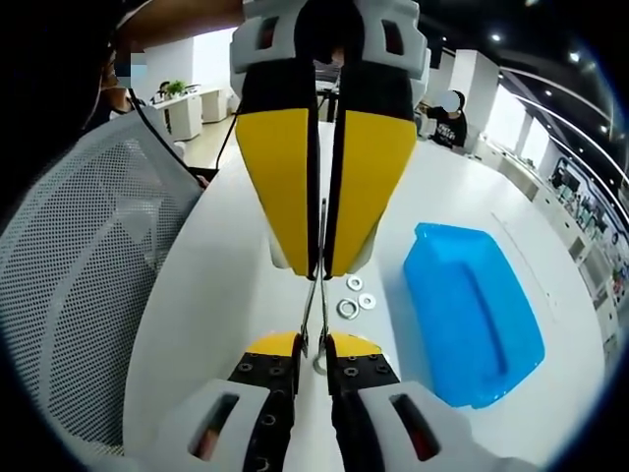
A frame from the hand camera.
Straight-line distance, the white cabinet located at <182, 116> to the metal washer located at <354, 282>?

338.2 centimetres

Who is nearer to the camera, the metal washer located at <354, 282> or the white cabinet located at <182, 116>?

the metal washer

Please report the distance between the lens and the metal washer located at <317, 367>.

13.0 centimetres

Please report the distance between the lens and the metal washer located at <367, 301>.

17.4 centimetres

